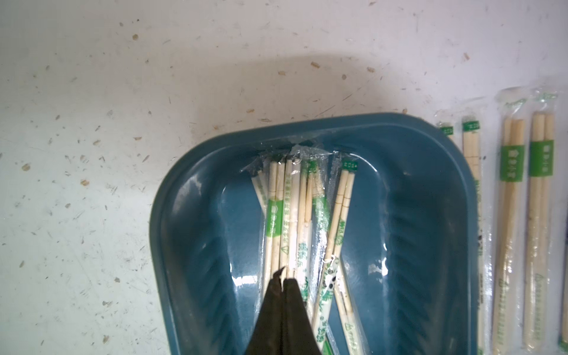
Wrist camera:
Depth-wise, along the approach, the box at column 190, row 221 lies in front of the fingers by 3.3 cm.
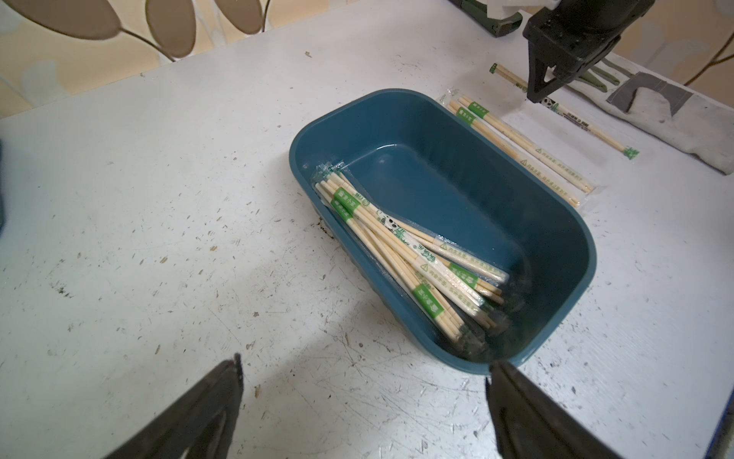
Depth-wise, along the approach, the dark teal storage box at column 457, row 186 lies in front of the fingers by 22.0 cm.
